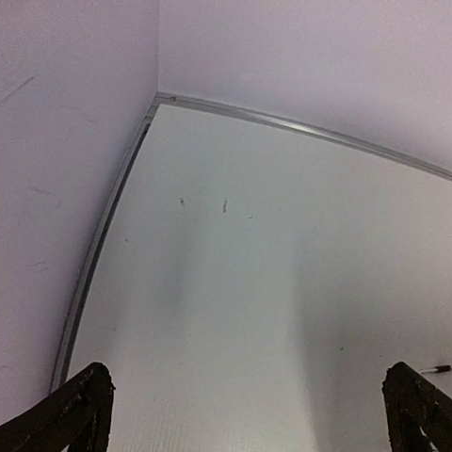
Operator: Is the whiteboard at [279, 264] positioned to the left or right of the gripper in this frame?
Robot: right
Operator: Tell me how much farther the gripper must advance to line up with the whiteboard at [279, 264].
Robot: approximately 30.8 centimetres
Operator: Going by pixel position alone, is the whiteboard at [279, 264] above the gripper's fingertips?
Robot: yes
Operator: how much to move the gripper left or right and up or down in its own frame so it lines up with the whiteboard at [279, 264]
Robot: right by 3.7 centimetres, down by 15.6 centimetres
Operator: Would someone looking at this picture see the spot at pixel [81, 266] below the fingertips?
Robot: no
